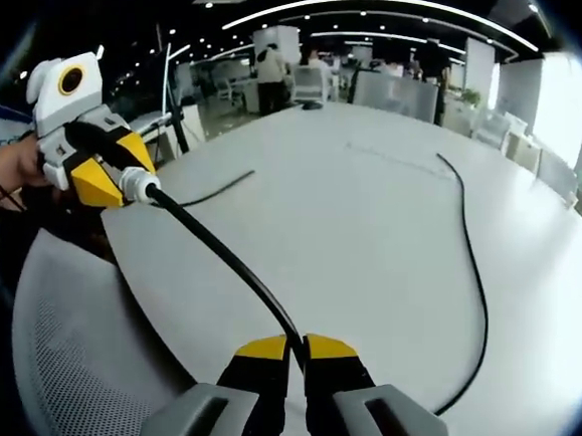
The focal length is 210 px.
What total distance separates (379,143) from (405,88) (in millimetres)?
621

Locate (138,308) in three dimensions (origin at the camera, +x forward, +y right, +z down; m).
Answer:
(0.227, -0.220, 0.127)

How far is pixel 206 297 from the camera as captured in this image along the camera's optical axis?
9.03 inches

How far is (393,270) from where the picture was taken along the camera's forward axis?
0.783ft

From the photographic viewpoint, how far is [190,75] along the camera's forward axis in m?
3.855

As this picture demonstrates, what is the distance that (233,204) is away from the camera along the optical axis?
36.9cm

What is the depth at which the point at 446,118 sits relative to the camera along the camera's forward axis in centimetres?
213.3

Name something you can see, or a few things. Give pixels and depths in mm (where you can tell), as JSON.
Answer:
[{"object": "cable", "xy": [224, 259]}, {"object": "gland", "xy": [140, 187], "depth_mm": 100}]

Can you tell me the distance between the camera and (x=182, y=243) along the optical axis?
1.000ft

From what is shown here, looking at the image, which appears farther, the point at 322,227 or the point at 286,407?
the point at 322,227

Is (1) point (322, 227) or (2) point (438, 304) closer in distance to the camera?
(2) point (438, 304)

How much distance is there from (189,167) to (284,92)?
10.025 ft

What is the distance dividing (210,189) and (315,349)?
0.399 m

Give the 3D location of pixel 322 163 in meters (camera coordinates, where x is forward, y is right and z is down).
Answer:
(0.464, 0.070, -0.123)

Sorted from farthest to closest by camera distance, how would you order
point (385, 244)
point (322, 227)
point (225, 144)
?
point (225, 144)
point (322, 227)
point (385, 244)

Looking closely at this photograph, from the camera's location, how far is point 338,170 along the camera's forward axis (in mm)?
437

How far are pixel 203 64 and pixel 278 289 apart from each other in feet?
18.769

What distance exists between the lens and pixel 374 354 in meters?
0.165
